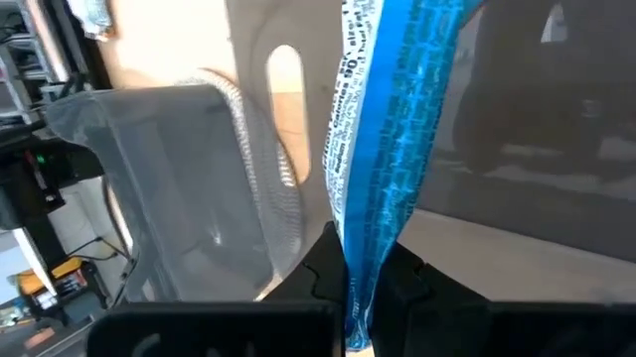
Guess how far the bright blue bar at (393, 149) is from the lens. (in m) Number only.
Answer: 0.068
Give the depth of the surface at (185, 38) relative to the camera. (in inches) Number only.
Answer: 9.9
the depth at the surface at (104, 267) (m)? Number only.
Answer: 4.288
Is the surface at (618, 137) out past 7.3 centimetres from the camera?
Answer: Yes.
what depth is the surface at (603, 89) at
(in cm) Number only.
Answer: 11.4
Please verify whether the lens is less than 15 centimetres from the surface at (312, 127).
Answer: No.
